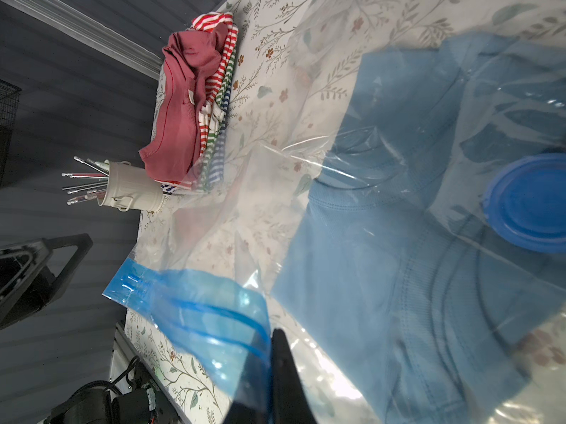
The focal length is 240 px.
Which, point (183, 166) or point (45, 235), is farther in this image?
point (45, 235)

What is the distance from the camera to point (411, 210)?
20.0 cm

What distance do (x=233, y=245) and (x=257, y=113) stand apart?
0.608 feet

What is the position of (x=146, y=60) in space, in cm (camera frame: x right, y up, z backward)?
(-39.9, 41.3, -67.1)

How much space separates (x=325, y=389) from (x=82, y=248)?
27.5 cm

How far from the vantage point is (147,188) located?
0.505 m

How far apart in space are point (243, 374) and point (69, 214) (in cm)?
72.8

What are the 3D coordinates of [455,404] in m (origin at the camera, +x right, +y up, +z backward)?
(0.117, -0.122, -0.170)

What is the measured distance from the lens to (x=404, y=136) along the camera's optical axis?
209 mm

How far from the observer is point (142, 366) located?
1.663 feet

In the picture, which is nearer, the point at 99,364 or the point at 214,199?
the point at 214,199

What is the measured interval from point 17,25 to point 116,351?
2.531 feet

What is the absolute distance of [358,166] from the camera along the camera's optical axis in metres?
0.234

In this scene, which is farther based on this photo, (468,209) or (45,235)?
(45,235)

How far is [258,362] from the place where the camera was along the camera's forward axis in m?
0.078

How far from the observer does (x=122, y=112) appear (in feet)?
2.122

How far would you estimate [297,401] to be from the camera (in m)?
0.064

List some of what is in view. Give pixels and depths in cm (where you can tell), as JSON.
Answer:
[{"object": "zip strip", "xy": [201, 304]}, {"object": "round blue valve cap", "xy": [554, 201], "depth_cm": 14.6}]
